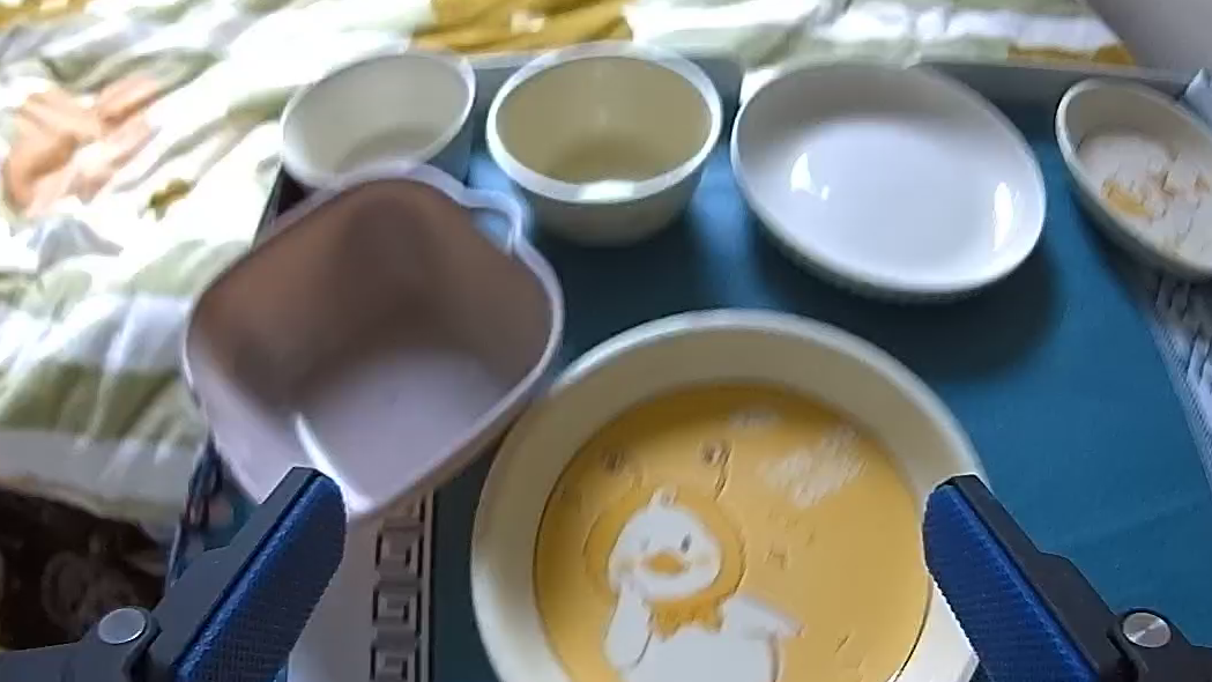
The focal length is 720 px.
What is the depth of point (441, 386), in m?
0.318
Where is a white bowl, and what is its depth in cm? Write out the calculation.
Location: (608, 135)
Edges: (485, 133), (709, 155)
Size in pixels = √((709 - 485)² + (155 - 133)²) = 225 px
Real size ≈ 11.4 cm
Depth = focal length · real size / size in pixels = 720 · 11.4 / 225 = 36.5 cm
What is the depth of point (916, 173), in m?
0.401
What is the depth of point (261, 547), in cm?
8.0
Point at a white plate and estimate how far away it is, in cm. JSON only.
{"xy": [890, 177], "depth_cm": 39.9}
